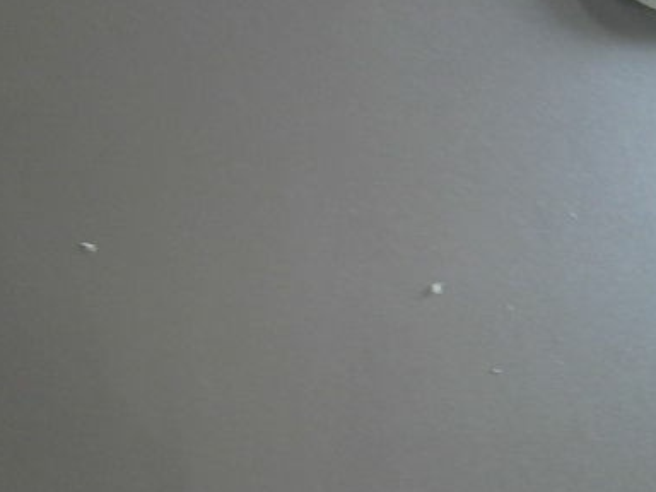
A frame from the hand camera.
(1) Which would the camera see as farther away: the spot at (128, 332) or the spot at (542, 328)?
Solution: The spot at (542, 328).
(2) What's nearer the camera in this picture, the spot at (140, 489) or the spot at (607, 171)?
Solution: The spot at (140, 489).
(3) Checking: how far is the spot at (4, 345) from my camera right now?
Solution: 22.0 centimetres.
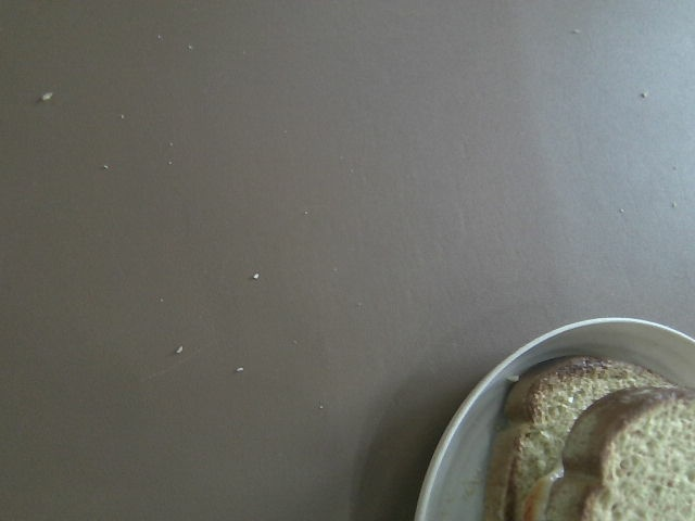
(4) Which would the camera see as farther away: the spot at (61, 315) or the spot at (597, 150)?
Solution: The spot at (597, 150).
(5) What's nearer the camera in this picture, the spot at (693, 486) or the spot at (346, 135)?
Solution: The spot at (693, 486).
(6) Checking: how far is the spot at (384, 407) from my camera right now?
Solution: 21.7 centimetres.
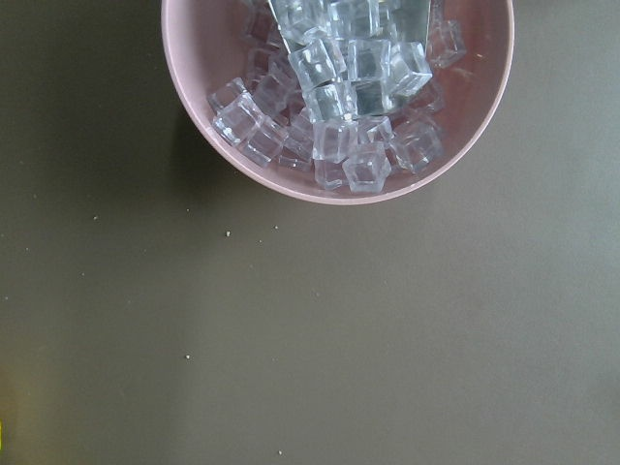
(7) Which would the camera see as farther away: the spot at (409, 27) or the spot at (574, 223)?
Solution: The spot at (574, 223).
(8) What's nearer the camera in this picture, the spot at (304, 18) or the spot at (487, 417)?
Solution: The spot at (304, 18).
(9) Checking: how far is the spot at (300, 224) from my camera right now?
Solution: 35.0 centimetres.
